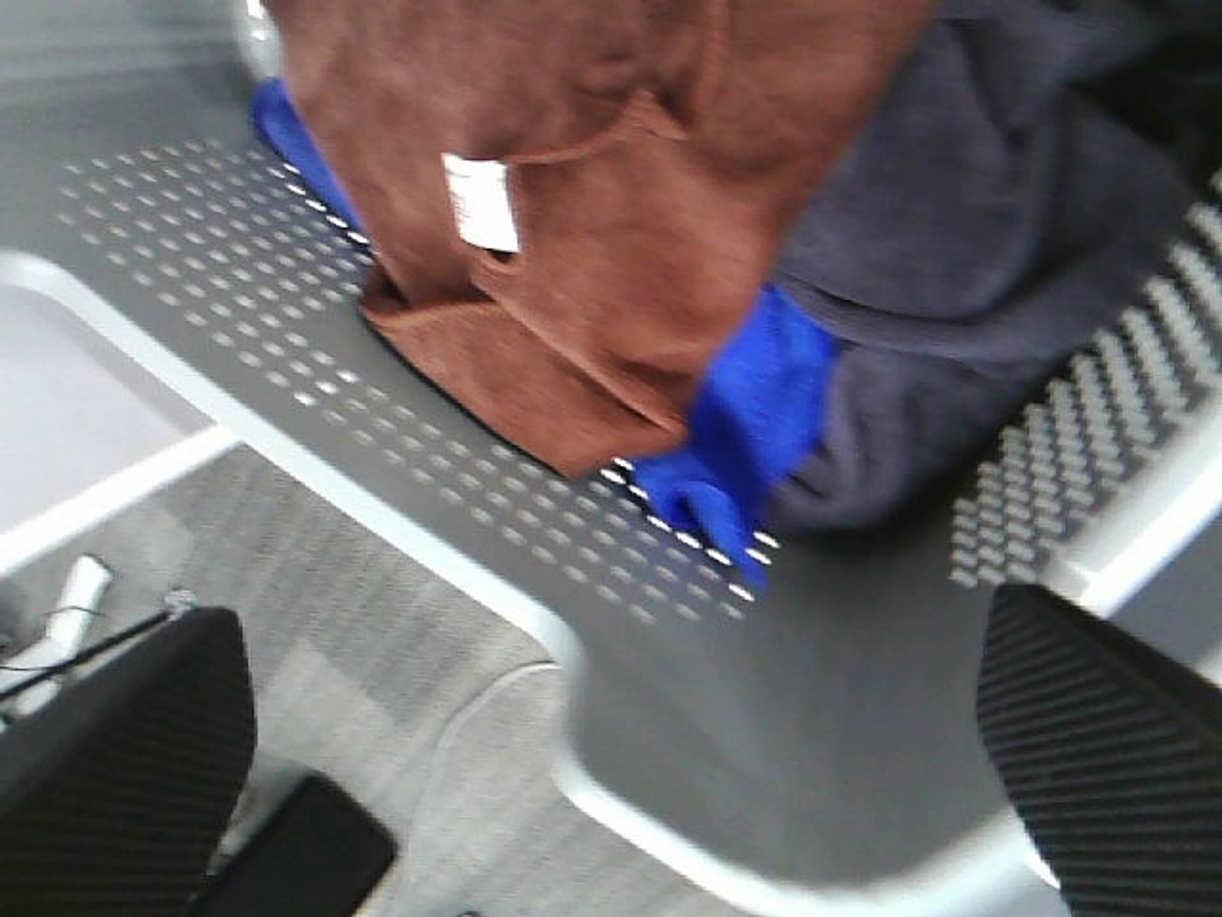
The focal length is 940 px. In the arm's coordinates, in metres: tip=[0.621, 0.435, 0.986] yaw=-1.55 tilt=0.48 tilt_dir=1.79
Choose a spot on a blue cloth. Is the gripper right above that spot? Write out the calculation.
Blue cloth: at (755, 419)
Spot straight below the gripper: (885, 290)
Offset right in the image ≈ -0.033 m
Offset up in the image ≈ -0.048 m
Image right, in the arm's axes = (cos(yaw), sin(yaw)) = (cos(-1.55), sin(-1.55)) = (0.021, -1.000)
Image up, in the arm's axes = (-sin(yaw), cos(yaw)) = (1.000, 0.021)
Move = offset right × image right + offset up × image up = -0.033 × (0.021, -1.000) + (-0.048) × (1.000, 0.021) = (-0.049, 0.032) m
New position = tip + move = (0.621, 0.435) + (-0.049, 0.032) = (0.572, 0.467) m
Distance to move = √((-0.049)² + 0.032²) = 0.059 m
Lined up (within 0.02 m)? 0.059 ≥ 0.02, so no
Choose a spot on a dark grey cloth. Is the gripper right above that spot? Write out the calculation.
Dark grey cloth: at (974, 247)
Spot straight below the gripper: (885, 290)
Offset right in the image ≈ 0.021 m
Offset up in the image ≈ 0.016 m
Image right, in the arm's axes = (cos(yaw), sin(yaw)) = (cos(-1.55), sin(-1.55)) = (0.021, -1.000)
Image up, in the arm's axes = (-sin(yaw), cos(yaw)) = (1.000, 0.021)
Move = offset right × image right + offset up × image up = 0.021 × (0.021, -1.000) + 0.016 × (1.000, 0.021) = (0.016, -0.021) m
New position = tip + move = (0.621, 0.435) + (0.016, -0.021) = (0.637, 0.414) m
Distance to move = √(0.016² + (-0.021)²) = 0.026 m
Lined up (within 0.02 m)? 0.026 ≥ 0.02, so no
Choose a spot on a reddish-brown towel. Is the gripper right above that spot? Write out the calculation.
Reddish-brown towel: at (571, 193)
Spot straight below the gripper: (885, 290)
Offset right in the image ≈ -0.094 m
Offset up in the image ≈ 0.017 m
Image right, in the arm's axes = (cos(yaw), sin(yaw)) = (cos(-1.55), sin(-1.55)) = (0.021, -1.000)
Image up, in the arm's axes = (-sin(yaw), cos(yaw)) = (1.000, 0.021)
Move = offset right × image right + offset up × image up = -0.094 × (0.021, -1.000) + 0.017 × (1.000, 0.021) = (0.015, 0.094) m
New position = tip + move = (0.621, 0.435) + (0.015, 0.094) = (0.636, 0.529) m
Distance to move = √(0.015² + 0.094²) = 0.095 m
Lined up (within 0.02 m)? 0.095 ≥ 0.02, so no
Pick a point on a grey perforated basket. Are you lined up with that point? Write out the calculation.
Grey perforated basket: at (228, 247)
Spot straight below the gripper: (885, 290)
Offset right in the image ≈ -0.207 m
Offset up in the image ≈ -0.010 m (measured parallel to the ground, though from here the point appears above the landing spot)
Image right, in the arm's axes = (cos(yaw), sin(yaw)) = (cos(-1.55), sin(-1.55)) = (0.021, -1.000)
Image up, in the arm's axes = (-sin(yaw), cos(yaw)) = (1.000, 0.021)
Move = offset right × image right + offset up × image up = -0.207 × (0.021, -1.000) + (-0.010) × (1.000, 0.021) = (-0.014, 0.207) m
New position = tip + move = (0.621, 0.435) + (-0.014, 0.207) = (0.607, 0.642) m
Distance to move = √((-0.014)² + 0.207²) = 0.207 m
Lined up (within 0.02 m)? 0.207 ≥ 0.02, so no
